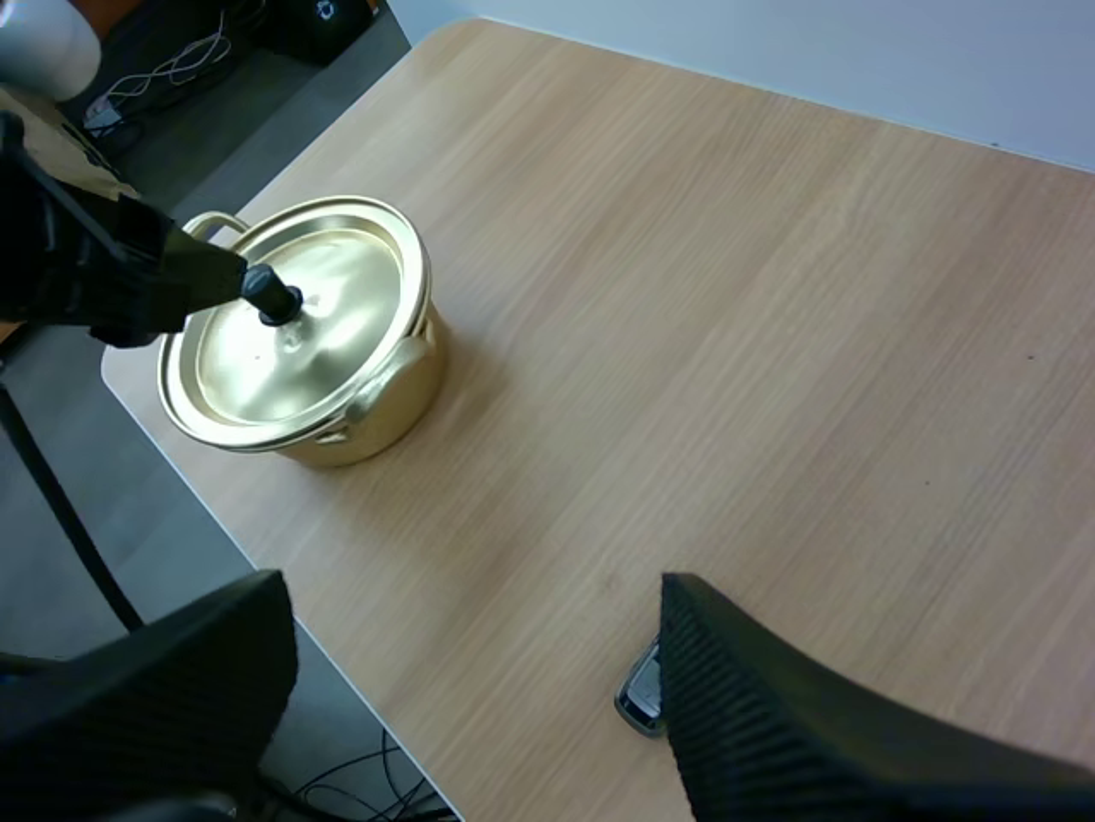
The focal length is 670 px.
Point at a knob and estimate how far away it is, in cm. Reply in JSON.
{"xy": [276, 303], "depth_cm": 35.2}
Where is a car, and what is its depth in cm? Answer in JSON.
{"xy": [640, 694], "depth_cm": 27.7}
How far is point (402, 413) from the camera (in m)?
0.375
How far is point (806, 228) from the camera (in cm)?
38.7
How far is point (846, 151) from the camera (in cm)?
40.5
